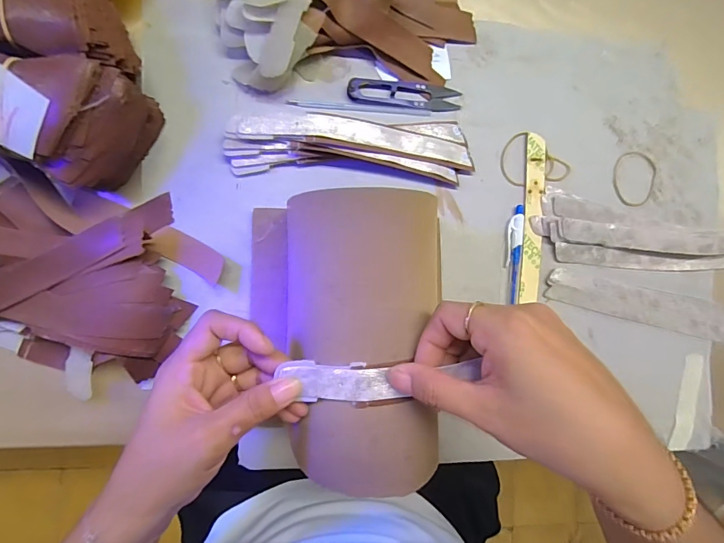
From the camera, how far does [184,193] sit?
344 mm

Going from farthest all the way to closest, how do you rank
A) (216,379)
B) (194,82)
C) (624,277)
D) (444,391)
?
1. (624,277)
2. (194,82)
3. (216,379)
4. (444,391)

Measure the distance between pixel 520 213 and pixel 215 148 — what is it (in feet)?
0.900

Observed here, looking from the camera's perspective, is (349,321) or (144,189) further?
(144,189)

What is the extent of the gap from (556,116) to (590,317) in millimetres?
192

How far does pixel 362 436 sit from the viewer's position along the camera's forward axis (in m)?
0.238

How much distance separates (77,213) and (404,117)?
0.286 m

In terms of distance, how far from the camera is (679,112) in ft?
1.302

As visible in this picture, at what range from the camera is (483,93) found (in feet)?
1.226

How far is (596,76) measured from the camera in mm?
385

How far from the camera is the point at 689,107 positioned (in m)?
0.398

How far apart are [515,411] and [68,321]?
0.304 m

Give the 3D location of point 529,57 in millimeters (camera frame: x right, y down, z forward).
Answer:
(155, -198, 377)

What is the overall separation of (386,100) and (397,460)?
11.37 inches

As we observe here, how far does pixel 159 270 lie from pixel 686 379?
1.631 ft

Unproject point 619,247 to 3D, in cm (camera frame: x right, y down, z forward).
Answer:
(24.1, -2.2, 38.2)

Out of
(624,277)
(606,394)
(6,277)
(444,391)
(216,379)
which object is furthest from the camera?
(624,277)

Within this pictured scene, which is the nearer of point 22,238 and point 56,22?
point 56,22

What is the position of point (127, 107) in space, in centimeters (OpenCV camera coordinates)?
(-16.2, -11.3, 28.1)

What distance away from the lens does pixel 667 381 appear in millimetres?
399

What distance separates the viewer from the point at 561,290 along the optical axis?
380mm

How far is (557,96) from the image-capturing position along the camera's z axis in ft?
1.250

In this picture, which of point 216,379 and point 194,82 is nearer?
point 216,379
